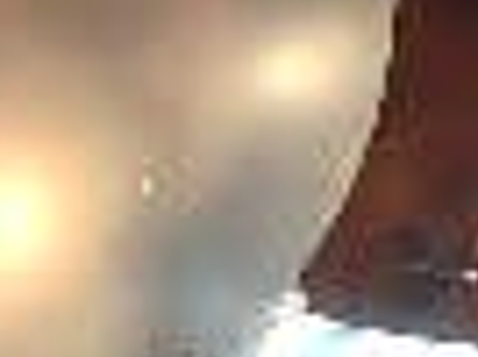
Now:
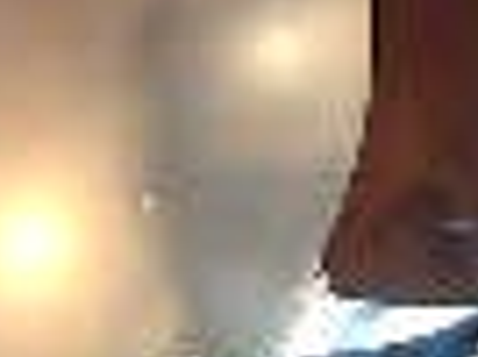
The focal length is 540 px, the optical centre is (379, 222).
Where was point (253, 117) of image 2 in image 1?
[262, 133]
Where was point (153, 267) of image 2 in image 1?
[144, 254]
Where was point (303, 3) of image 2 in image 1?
[327, 33]
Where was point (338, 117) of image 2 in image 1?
[341, 151]
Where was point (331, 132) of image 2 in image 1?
[332, 163]
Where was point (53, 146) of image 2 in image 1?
[70, 117]
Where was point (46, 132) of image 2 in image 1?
[66, 102]
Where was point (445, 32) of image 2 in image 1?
[450, 80]
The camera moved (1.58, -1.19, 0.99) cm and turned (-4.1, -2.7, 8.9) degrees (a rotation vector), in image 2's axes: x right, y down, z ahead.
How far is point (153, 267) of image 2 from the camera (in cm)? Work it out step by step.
Match in image 1: (144, 254)
Lens distortion: too large to triangulate
Estimated depth ≈ 40.2 cm
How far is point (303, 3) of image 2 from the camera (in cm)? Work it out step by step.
Match in image 1: (327, 33)
Lens distortion: too large to triangulate
Estimated depth ≈ 50.9 cm
